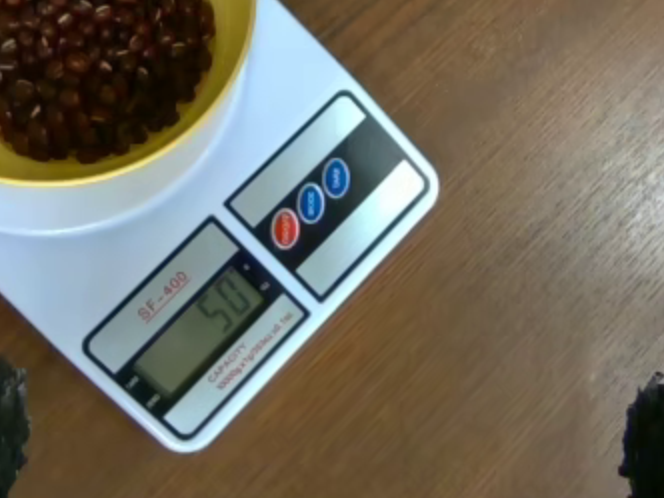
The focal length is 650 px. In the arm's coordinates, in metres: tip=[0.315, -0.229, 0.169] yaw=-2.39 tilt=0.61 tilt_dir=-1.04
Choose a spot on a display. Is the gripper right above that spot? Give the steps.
Display: pixel (205, 327)
Going straight down, the gripper lands at: (269, 327)
Error right in the image: about -0.025 m
Error up in the image: about 0.001 m
Image right, in the arm's axes = (cos(yaw), sin(yaw)) = (cos(-2.39), sin(-2.39)) = (-0.731, -0.683)
Image up, in the arm's axes = (-sin(yaw), cos(yaw)) = (0.683, -0.731)
Move = error right * image right + error up * image up = -0.025 * (-0.731, -0.683) + 0.001 * (0.683, -0.731) = (0.019, 0.016) m
New position = tip + move = (0.315, -0.229) + (0.019, 0.016) = (0.334, -0.213) m
Distance to move = sqrt(0.019^2 + 0.016^2) = 0.025 m
Lined up (within 0.02 m)? 0.025 >= 0.02, so no
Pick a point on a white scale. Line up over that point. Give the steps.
White scale: pixel (179, 267)
Going straight down, the gripper lands at: (269, 327)
Error right in the image: about -0.036 m
Error up in the image: about 0.023 m
Image right, in the arm's axes = (cos(yaw), sin(yaw)) = (cos(-2.39), sin(-2.39)) = (-0.731, -0.683)
Image up, in the arm's axes = (-sin(yaw), cos(yaw)) = (0.683, -0.731)
Move = error right * image right + error up * image up = -0.036 * (-0.731, -0.683) + 0.023 * (0.683, -0.731) = (0.042, 0.008) m
New position = tip + move = (0.315, -0.229) + (0.042, 0.008) = (0.357, -0.221) m
Distance to move = sqrt(0.042^2 + 0.008^2) = 0.043 m
Already lined up (within 0.02 m)? 0.043 >= 0.02, so no
